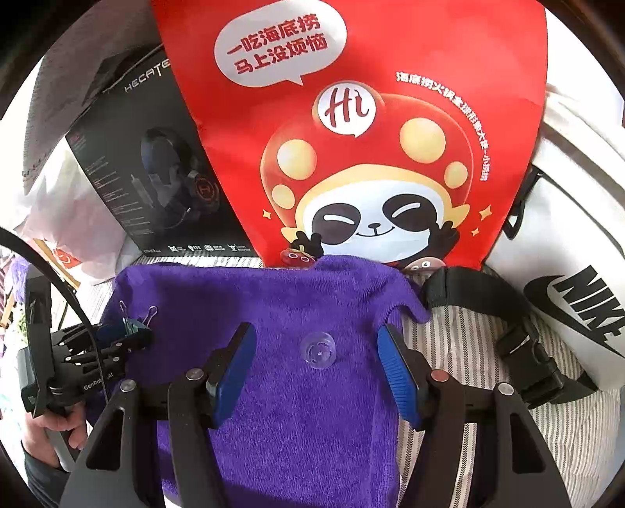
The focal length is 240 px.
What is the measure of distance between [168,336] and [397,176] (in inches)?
10.27

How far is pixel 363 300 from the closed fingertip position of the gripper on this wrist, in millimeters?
68

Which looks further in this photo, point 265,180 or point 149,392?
point 265,180

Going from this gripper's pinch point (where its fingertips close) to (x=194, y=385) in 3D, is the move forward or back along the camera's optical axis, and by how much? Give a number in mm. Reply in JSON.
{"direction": "back", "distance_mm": 64}

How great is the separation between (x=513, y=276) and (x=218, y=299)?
28.5cm

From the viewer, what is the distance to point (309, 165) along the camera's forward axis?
0.476ft

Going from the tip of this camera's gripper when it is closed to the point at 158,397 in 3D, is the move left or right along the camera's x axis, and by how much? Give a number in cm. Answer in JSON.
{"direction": "left", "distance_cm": 5.6}

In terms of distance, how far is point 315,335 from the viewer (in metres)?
0.196

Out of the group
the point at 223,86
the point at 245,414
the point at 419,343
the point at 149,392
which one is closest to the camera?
the point at 149,392

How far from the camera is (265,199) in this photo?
17.3cm

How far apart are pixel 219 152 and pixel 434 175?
146 mm

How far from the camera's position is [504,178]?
12.0cm

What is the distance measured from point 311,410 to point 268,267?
143 millimetres

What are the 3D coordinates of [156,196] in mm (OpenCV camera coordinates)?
(-170, -73, 204)

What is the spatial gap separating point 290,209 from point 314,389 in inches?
5.49

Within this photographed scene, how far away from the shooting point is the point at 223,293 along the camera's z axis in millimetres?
221

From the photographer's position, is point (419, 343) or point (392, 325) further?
point (419, 343)

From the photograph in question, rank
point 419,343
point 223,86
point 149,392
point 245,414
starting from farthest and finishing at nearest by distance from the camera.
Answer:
1. point 419,343
2. point 245,414
3. point 223,86
4. point 149,392

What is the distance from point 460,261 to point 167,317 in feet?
1.012

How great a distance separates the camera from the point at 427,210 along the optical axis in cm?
15.5

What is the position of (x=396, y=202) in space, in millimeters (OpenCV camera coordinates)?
(54, -43, 154)

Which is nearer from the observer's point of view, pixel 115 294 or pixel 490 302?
pixel 490 302

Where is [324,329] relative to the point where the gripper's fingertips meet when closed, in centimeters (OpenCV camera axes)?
(0.4, 1.7, 6.7)

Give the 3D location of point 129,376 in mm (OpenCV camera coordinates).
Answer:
(-213, 126, 189)

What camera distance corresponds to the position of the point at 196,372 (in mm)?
72

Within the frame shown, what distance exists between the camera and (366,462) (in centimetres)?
12.7

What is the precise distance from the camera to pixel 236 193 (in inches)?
6.86
